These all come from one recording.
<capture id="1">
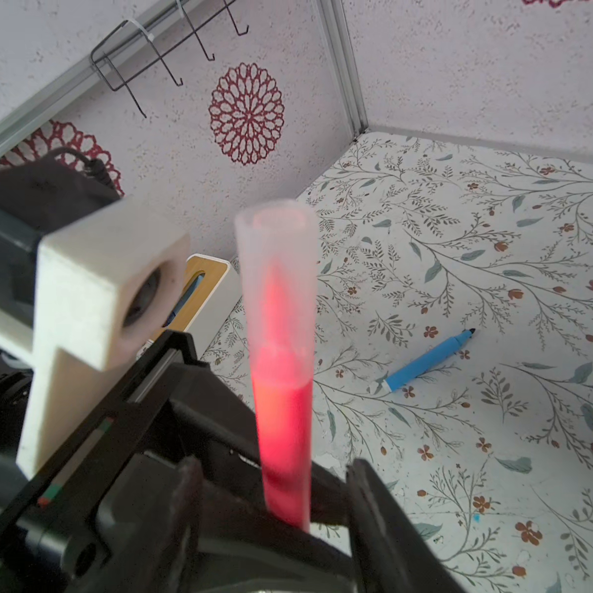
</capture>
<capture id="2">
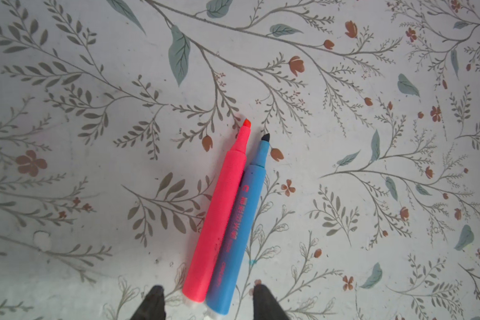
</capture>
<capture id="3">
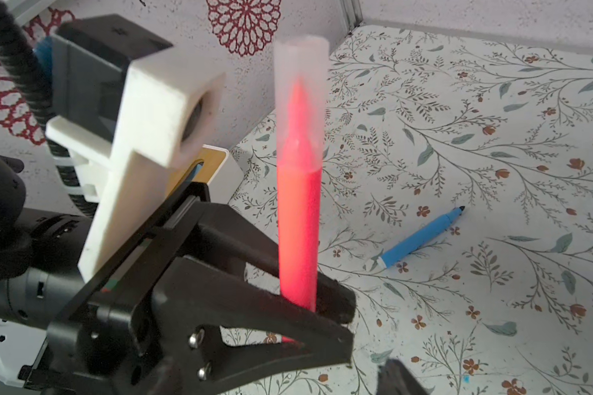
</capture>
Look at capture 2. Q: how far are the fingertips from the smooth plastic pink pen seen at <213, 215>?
My estimate: 5.2 centimetres.
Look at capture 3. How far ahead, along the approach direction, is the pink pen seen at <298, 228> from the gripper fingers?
I'd say 3.7 centimetres.
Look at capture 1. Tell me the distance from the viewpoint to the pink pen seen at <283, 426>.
Somewhere near 8.1 centimetres.
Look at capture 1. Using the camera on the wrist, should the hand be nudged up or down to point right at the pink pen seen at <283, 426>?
I'd say up.
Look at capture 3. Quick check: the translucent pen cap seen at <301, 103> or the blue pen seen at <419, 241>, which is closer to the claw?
It's the translucent pen cap that's closer.
